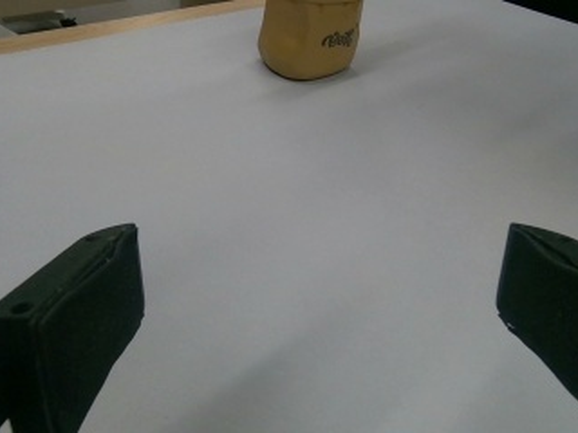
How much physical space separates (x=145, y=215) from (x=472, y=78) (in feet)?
1.035

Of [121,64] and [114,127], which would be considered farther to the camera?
[121,64]

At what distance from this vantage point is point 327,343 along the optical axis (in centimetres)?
15.6

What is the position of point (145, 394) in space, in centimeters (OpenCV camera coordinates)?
(-5.0, 6.3, 13.5)

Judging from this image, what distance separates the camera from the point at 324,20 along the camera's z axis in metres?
0.291

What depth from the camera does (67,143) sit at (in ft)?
0.769

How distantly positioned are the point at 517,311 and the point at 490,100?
0.293m

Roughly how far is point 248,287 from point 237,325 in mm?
19

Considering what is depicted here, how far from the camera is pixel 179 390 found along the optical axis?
13.7cm

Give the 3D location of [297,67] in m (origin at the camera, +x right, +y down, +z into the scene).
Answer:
(0.006, -0.119, 0.311)

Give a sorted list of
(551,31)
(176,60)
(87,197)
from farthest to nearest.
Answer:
1. (551,31)
2. (176,60)
3. (87,197)

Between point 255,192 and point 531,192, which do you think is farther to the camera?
point 531,192

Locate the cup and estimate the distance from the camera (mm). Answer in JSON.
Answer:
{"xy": [309, 40], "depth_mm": 298}

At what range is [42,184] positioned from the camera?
20.6cm

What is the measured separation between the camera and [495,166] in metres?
0.260

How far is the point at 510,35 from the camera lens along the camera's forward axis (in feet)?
1.499

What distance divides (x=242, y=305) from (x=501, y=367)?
0.348 feet

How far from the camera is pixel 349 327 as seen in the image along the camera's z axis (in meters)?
0.163
